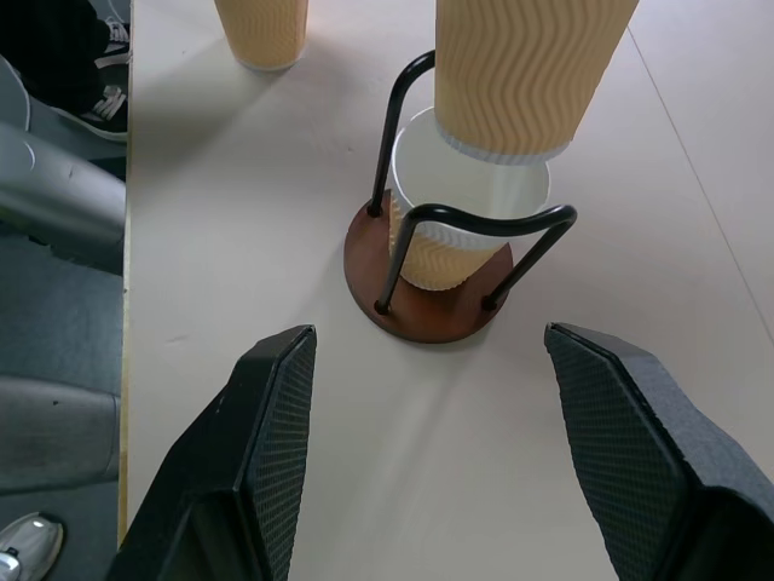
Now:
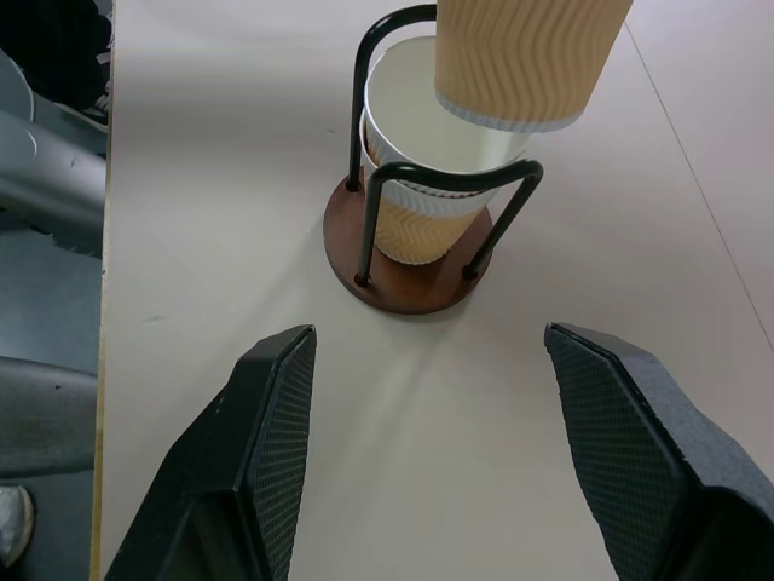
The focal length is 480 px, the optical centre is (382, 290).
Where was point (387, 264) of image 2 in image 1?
[407, 290]
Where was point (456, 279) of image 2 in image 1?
[475, 308]
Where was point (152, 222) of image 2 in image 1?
[171, 243]
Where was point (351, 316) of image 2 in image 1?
[371, 343]
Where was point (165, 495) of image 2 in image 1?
on the gripper
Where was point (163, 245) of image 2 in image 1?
[182, 266]
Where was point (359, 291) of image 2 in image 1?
[379, 318]
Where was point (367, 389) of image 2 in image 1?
[387, 417]
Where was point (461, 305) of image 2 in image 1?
[479, 334]
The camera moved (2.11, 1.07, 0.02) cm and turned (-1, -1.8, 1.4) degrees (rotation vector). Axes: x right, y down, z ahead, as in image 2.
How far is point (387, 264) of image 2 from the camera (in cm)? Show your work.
Match in image 1: (407, 290)
Lens distortion: small
Corrected for the turn = (407, 290) rotated by (1, 1.8, -1.4) degrees = (422, 281)
Parallax in x = 422 - 387 = 35 px
Pixels from centre = 422 - 382 = 40 px
Depth = (focal length * move right - pixels from centre * move ahead) / parallax = (480 * 2.11 - 40 * 0.02) / 35 = (1012.8 - 0.8) / 35 = 1012 / 35 = 28.9 cm
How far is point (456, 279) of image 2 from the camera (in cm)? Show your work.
Match in image 1: (475, 308)
Lens distortion: small
Corrected for the turn = (475, 308) rotated by (1, 1.8, -1.4) degrees = (491, 297)
Parallax in x = 491 - 456 = 35 px
Pixels from centre = 491 - 382 = 109 px
Depth = (focal length * move right - pixels from centre * move ahead) / parallax = (480 * 2.11 - 109 * 0.02) / 35 = (1012.8 - 2.18) / 35 = 1010.62 / 35 = 28.9 cm
